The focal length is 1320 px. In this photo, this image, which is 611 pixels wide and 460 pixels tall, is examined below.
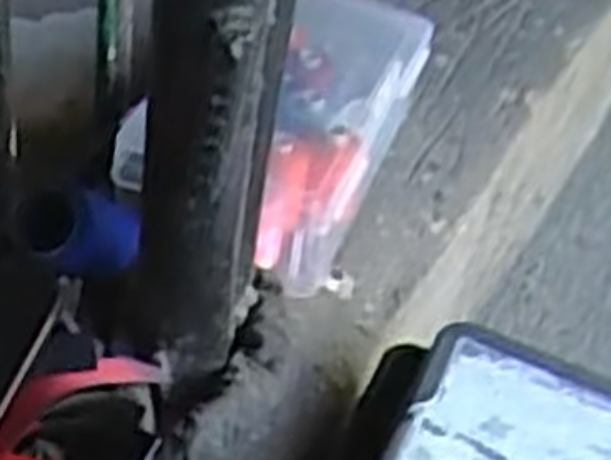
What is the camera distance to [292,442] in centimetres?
70.5

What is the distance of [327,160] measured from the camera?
2.464ft

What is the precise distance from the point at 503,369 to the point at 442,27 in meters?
0.343

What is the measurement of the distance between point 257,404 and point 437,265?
19.7 cm

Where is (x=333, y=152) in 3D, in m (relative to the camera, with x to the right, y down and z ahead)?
(0.016, -0.044, 0.754)

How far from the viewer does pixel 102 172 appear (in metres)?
0.779

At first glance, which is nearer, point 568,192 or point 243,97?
point 243,97

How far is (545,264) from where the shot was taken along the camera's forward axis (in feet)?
3.496

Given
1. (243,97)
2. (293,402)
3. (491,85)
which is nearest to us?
(243,97)

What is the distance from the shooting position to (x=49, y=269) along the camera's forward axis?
2.211ft

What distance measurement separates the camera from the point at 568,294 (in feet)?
3.441

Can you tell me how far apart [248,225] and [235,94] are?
132mm

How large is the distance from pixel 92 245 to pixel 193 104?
173 mm

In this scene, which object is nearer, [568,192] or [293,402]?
[293,402]

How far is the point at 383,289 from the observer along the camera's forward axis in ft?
2.617

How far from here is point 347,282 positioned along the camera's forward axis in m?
0.794

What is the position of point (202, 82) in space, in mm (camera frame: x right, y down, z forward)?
(-42, -60, 539)

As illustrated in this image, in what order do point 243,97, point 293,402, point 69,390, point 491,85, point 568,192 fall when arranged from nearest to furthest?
point 243,97 < point 69,390 < point 293,402 < point 491,85 < point 568,192

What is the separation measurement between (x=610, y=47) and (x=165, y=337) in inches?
20.88

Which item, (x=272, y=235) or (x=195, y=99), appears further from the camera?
(x=272, y=235)

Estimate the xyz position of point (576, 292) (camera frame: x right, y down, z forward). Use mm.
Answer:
(213, 50, 1052)

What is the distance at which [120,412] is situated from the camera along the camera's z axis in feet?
2.049

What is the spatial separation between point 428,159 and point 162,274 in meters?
0.279
